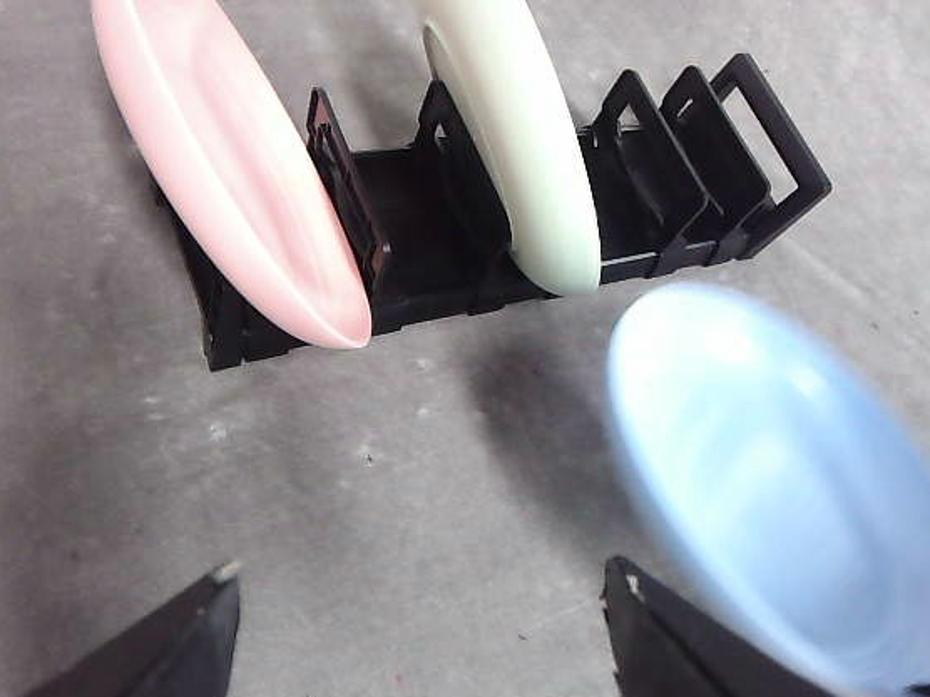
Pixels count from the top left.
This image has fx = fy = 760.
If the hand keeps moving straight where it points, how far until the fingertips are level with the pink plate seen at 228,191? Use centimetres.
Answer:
16.6
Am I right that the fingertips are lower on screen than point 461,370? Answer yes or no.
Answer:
Yes.
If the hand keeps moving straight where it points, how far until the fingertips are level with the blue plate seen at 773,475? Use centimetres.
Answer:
24.2
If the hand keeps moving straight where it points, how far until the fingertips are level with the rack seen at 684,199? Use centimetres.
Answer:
37.8
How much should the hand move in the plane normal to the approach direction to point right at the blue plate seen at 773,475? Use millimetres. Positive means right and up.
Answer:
+175, -98
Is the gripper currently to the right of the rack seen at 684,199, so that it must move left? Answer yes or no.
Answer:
No.
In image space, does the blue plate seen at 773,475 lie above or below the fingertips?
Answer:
Above.
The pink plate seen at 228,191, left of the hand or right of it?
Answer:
left
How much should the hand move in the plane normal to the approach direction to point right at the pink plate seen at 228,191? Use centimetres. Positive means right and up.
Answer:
-6.8, +4.7
